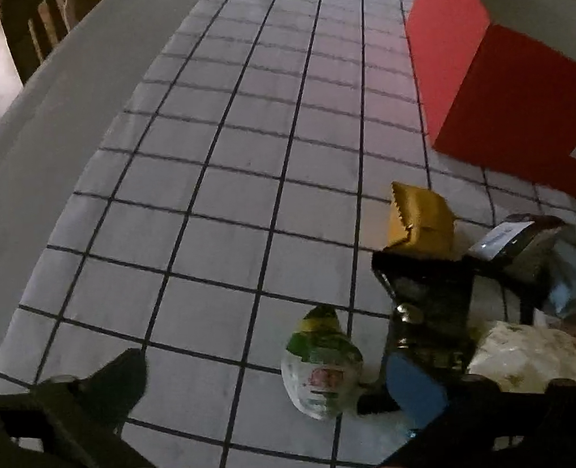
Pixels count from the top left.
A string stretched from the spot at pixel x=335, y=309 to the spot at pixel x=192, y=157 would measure 13.1 centimeters.
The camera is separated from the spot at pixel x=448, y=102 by 25.8 centimeters.
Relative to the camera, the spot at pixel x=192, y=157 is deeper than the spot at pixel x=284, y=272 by 3.8 centimeters.
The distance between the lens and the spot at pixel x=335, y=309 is 19.4 centimeters.
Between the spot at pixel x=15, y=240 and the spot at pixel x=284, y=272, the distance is 15.6 centimeters.
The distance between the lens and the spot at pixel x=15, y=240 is 20.8 centimeters.
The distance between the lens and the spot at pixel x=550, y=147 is 25.6 centimeters.
